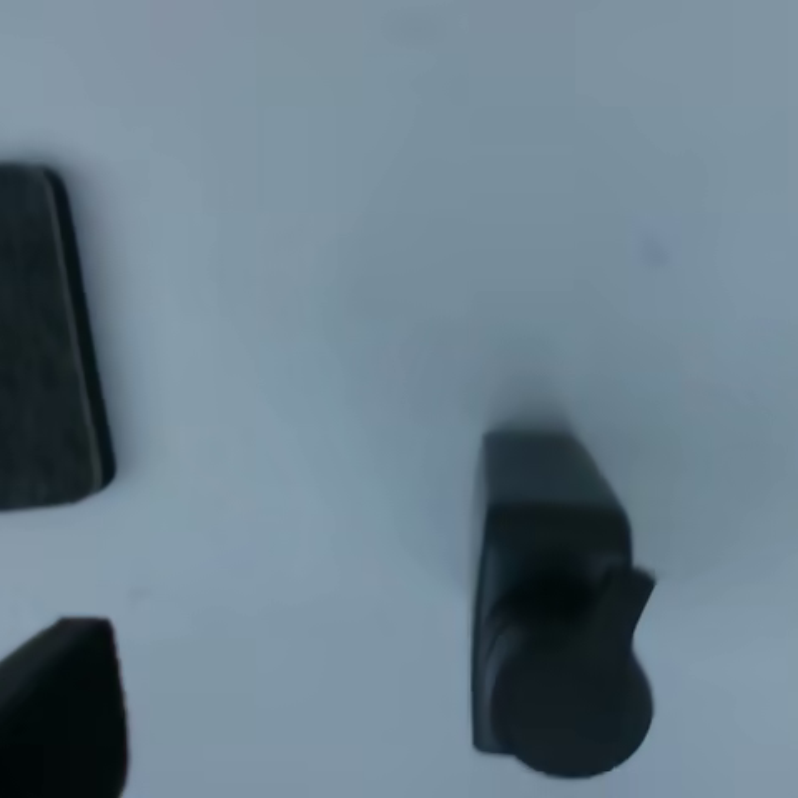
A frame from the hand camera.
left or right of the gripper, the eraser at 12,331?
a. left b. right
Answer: a. left
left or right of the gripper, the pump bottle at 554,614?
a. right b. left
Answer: a. right
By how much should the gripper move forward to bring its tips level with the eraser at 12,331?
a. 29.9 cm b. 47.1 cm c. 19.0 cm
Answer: c. 19.0 cm
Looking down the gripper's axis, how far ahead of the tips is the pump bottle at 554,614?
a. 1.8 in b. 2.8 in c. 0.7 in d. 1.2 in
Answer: b. 2.8 in
